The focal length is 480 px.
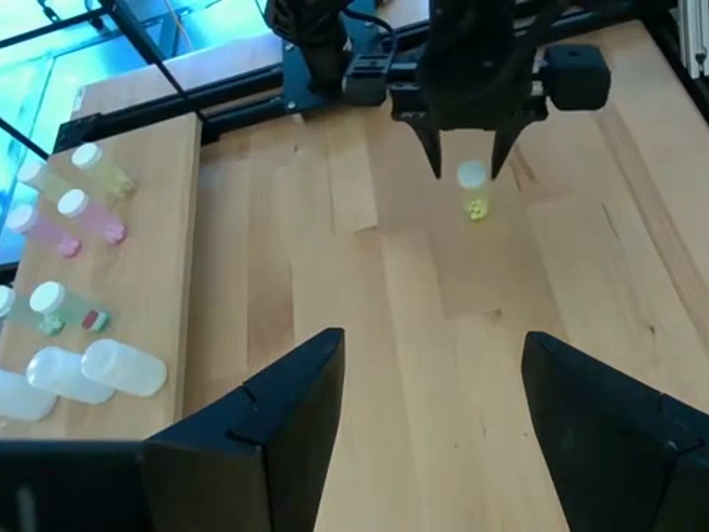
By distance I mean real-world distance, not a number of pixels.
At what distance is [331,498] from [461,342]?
0.163m

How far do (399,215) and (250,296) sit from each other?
0.556 feet

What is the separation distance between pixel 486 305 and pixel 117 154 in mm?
449

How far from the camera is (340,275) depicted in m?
0.467

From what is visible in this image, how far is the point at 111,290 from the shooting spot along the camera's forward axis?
1.564ft

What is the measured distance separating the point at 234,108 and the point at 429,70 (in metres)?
0.364

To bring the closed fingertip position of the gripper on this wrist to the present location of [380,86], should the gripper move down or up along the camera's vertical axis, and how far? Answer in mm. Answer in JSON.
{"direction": "up", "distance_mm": 151}

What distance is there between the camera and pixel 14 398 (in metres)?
0.403

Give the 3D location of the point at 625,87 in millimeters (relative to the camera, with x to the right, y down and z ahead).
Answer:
(281, -185, 473)

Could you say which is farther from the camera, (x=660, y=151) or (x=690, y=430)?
(x=660, y=151)

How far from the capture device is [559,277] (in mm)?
403

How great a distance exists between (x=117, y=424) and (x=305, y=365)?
38.9 cm

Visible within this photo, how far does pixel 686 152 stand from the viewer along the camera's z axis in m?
0.420

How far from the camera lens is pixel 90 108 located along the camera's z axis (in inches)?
26.96

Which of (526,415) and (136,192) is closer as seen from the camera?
(526,415)

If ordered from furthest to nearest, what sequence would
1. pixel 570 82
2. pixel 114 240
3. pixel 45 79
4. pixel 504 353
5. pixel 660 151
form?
1. pixel 45 79
2. pixel 114 240
3. pixel 660 151
4. pixel 504 353
5. pixel 570 82

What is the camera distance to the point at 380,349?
0.420 meters

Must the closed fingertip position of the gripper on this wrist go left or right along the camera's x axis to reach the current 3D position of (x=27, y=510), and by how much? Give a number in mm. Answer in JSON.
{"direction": "left", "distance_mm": 44}

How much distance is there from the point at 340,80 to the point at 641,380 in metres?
0.437

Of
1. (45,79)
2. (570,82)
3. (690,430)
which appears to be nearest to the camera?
(690,430)

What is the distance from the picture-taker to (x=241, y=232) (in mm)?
527

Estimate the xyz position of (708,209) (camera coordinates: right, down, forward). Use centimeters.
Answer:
(30.9, -5.0, 39.1)

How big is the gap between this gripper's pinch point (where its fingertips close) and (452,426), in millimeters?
292

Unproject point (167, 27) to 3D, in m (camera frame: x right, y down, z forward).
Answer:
(-0.895, -1.151, 2.377)

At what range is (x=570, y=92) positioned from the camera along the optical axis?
31.3cm

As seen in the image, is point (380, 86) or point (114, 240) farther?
point (114, 240)

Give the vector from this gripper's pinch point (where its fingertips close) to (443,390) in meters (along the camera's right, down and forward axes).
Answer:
(0.055, 0.083, 0.280)
